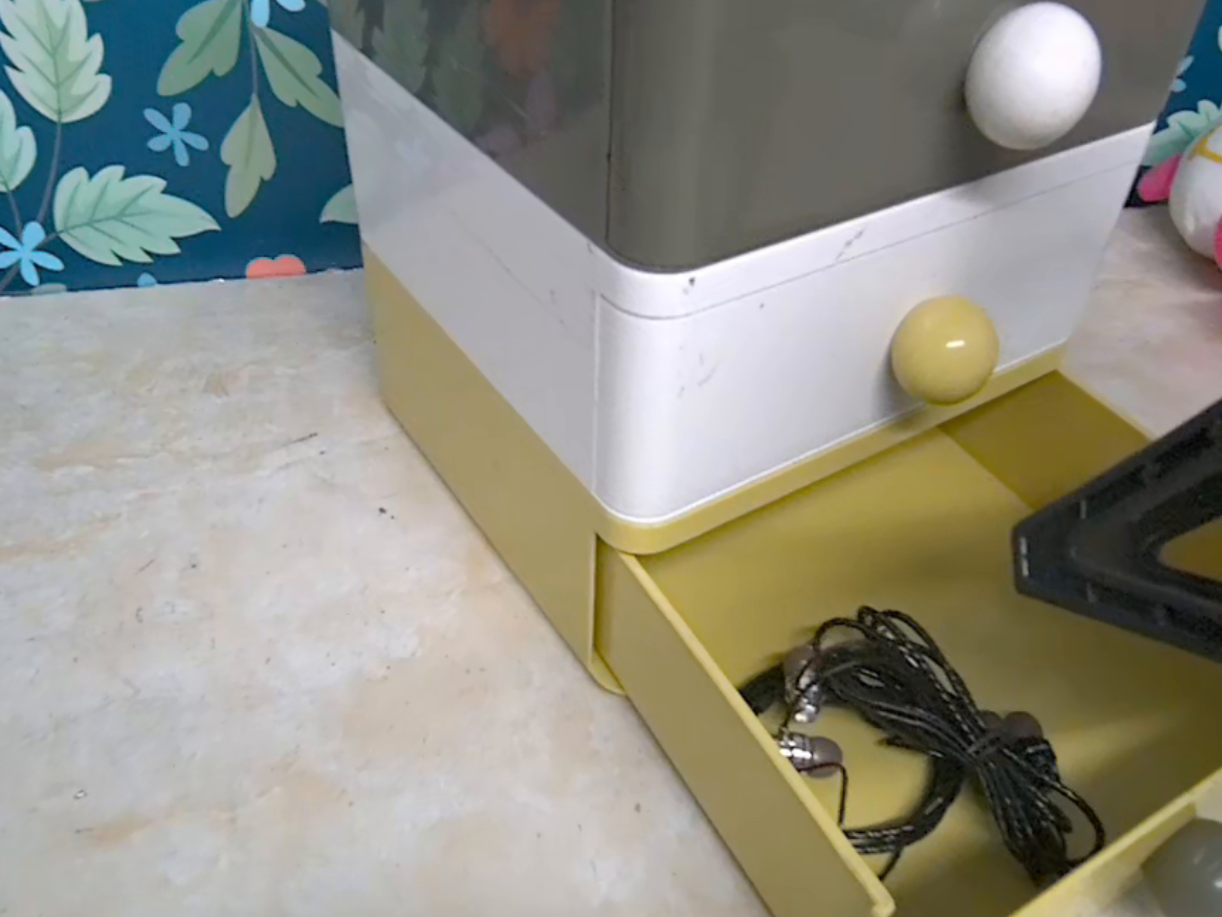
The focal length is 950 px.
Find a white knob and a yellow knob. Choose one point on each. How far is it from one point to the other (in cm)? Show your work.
White knob: at (1039, 51), depth: about 21.0 cm
Yellow knob: at (944, 341), depth: about 26.1 cm
Offset across the image: about 4.9 cm
Depth offset = 26.1 - 21.0 = 5.1 cm
Distance = sqrt(offset across the image^2 + depth offset^2) = sqrt(4.9^2 + 5.1^2) = 7.1 cm
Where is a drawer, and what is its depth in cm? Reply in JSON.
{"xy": [689, 649], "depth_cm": 25.9}
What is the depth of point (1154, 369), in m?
0.469
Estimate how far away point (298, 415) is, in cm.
42.3
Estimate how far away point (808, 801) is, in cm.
22.9
